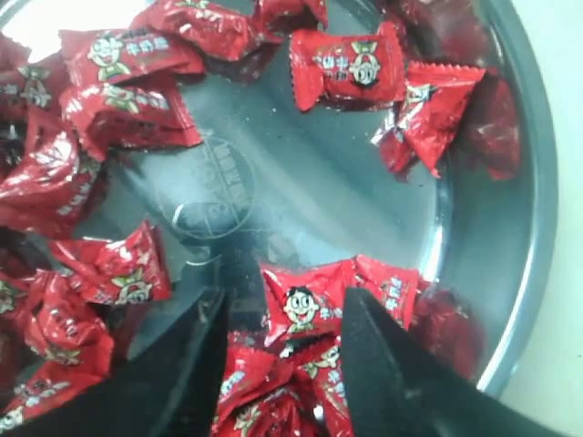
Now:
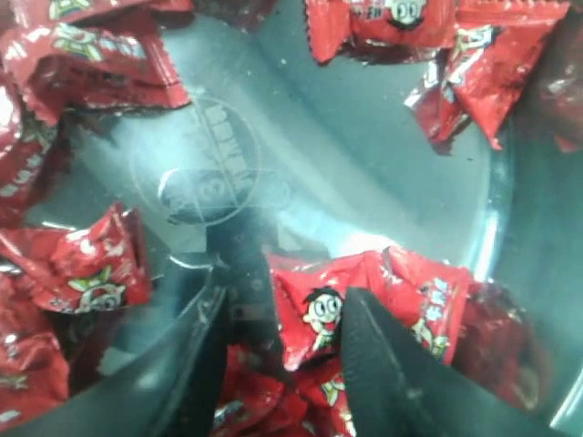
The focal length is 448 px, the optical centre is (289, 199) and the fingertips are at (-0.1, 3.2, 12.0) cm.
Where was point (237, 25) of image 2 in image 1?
[238, 82]
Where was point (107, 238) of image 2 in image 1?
[140, 246]
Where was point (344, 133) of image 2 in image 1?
[323, 164]
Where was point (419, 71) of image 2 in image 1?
[381, 116]
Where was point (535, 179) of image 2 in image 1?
[470, 201]
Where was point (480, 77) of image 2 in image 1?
[421, 124]
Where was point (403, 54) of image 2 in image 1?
[366, 104]
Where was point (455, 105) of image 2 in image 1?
[405, 144]
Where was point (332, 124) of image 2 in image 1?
[313, 157]
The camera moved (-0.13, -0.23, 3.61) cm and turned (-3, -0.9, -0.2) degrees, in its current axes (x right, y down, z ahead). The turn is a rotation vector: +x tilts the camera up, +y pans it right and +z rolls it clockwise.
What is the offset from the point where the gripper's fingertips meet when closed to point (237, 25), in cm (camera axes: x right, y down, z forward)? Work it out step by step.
Same point in image 1: (238, 82)
Lens distortion: small
Corrected for the turn = (238, 82) rotated by (3, 0.9, 0.2) degrees = (245, 57)
Shift in y = 57 - 25 = 32 px
Pixels from centre = 57 - 199 = -142 px
Depth = (focal length × move down - pixels from centre × move ahead) / shift = (448 × (-0.23) - (-142) × 3.61) / 32 = (-103.04 - (-512.62)) / 32 = 409.58 / 32 = 12.8 cm
Right of the camera = (x - centre x) × depth / focal length = (237 - 289) × 12.8 / 448 = -1.5 cm
Down from the camera = (y - centre y) × depth / focal length = (25 - 199) × 12.8 / 448 = -5.0 cm
Offset = (right, down, depth) - fingertips = (-1.5, -5.0, 12.8) - (-0.1, 3.2, 12.0) = (-1.4, -8.2, 0.8) cm
Between the fingers? no
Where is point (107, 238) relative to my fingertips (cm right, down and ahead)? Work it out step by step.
Same point in image 1: (140, 246)
Lens distortion: small
Corrected for the turn = (140, 246) rotated by (3, 0.9, 0.2) degrees = (148, 222)
Shift in x = 148 - 107 = 41 px
Pixels from centre = 148 - 289 = -141 px
Depth = (focal length × move right - pixels from centre × move ahead) / shift = (448 × (-0.13) - (-141) × 3.61) / 41 = (-58.24 - (-509.01)) / 41 = 450.77 / 41 = 11.0 cm
Right of the camera = (x - centre x) × depth / focal length = (107 - 289) × 11.0 / 448 = -4.5 cm
Down from the camera = (y - centre y) × depth / focal length = (238 - 199) × 11.0 / 448 = 1.0 cm
Offset = (right, down, depth) - fingertips = (-4.5, 1.0, 11.0) - (-0.1, 3.2, 12.0) = (-4.4, -2.2, -1.0) cm
Between the fingers? no
